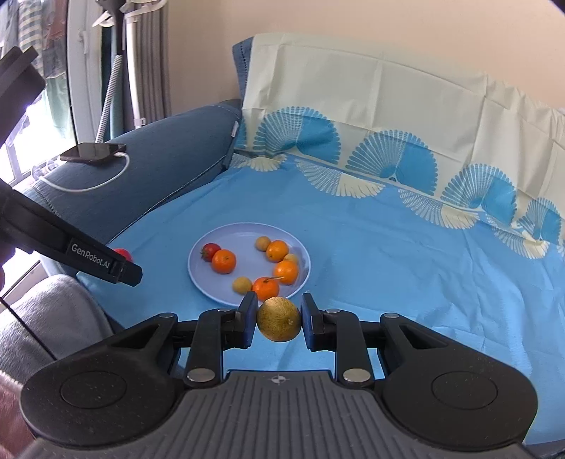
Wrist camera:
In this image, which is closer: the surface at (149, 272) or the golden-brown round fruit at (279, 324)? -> In this photo, of the surface at (149, 272) and the golden-brown round fruit at (279, 324), the one closer to the camera is the golden-brown round fruit at (279, 324).
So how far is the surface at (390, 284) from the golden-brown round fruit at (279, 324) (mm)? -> The actual distance between the surface at (390, 284) and the golden-brown round fruit at (279, 324) is close to 359 mm.
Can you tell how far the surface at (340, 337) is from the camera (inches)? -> Along the camera's viewing axis, the surface at (340, 337) is 3.1 in out.
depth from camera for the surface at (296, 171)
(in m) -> The z-distance from the camera to the surface at (296, 171) is 0.715 m.
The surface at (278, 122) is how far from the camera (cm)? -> The camera is separated from the surface at (278, 122) by 71.7 cm.
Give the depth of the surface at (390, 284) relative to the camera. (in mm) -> In this image, the depth of the surface at (390, 284) is roughly 424 mm.
